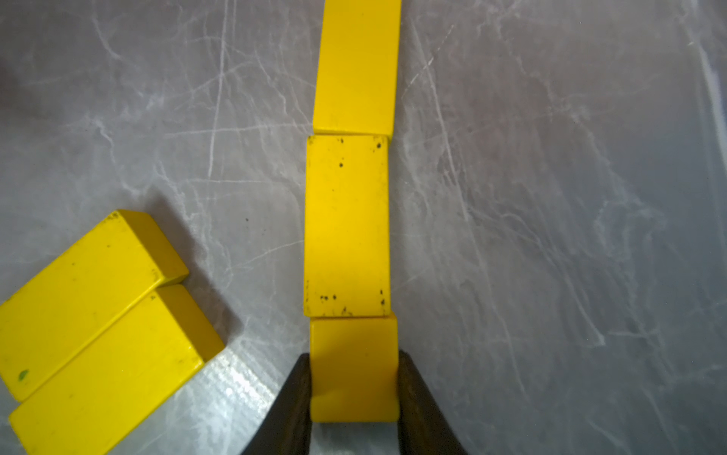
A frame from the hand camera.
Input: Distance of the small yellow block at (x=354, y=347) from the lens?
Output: 0.088 meters
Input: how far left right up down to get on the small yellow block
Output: left: 0.001 meters / up: 0.013 meters
